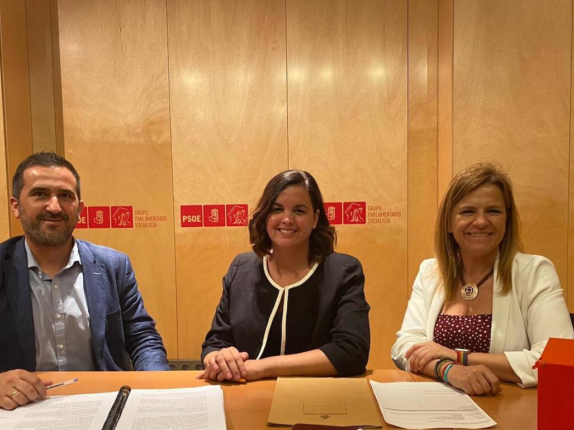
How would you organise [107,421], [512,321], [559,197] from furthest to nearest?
[559,197] > [512,321] > [107,421]

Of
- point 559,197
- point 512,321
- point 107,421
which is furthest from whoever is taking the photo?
point 559,197

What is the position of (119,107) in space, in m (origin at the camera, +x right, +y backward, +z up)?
(-1.31, -3.90, 0.84)

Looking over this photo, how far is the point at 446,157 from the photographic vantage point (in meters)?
3.81

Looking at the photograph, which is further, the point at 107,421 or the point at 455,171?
the point at 455,171

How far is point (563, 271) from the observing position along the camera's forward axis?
3.54m

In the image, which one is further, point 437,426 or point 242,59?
point 242,59

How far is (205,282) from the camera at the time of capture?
4.05 m

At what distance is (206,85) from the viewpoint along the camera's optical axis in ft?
12.8

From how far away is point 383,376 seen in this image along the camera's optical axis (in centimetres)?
175

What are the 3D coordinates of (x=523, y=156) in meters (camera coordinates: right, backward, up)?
(1.62, -3.53, 0.40)

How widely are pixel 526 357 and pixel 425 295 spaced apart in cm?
50

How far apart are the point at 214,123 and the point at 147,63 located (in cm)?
69

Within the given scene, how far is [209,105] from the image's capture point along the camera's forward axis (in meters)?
3.91

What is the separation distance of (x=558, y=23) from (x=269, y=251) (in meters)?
2.65

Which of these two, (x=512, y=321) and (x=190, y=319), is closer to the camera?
(x=512, y=321)

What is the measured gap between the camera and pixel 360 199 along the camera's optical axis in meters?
3.98

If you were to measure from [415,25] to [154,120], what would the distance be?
2.15 m

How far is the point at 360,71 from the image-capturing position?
12.8ft

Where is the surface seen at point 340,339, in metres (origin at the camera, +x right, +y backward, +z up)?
(0.19, -1.87, -0.46)

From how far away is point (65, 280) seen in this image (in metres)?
2.09

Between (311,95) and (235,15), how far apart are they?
0.85m

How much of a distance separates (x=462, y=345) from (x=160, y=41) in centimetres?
313
